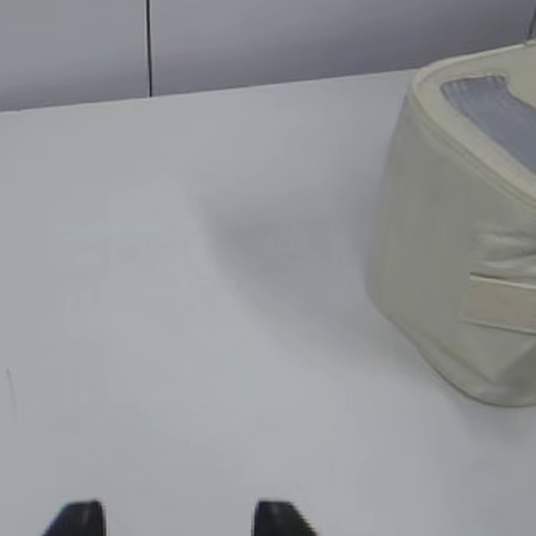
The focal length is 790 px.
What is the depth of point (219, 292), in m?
0.524
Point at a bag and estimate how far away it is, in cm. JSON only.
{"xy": [522, 263], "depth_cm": 39.2}
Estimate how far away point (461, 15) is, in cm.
74.9
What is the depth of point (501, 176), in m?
0.379
